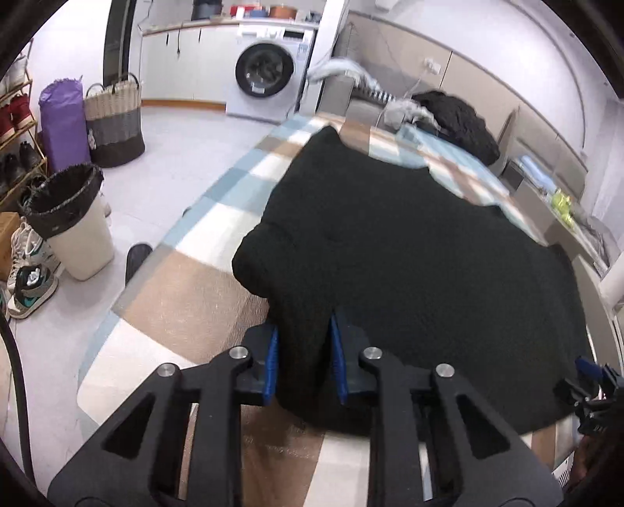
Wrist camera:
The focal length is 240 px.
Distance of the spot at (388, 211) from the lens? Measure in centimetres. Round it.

About 22 centimetres from the camera.

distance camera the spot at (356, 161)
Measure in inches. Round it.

The spot at (356, 161) sits about 11 inches away.

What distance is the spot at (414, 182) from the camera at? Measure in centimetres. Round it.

Approximately 28 centimetres.

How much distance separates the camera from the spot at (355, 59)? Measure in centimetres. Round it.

Its depth is about 168 centimetres.

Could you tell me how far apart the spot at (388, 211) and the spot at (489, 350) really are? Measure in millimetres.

Best guess: 162 millimetres.

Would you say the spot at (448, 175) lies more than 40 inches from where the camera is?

No

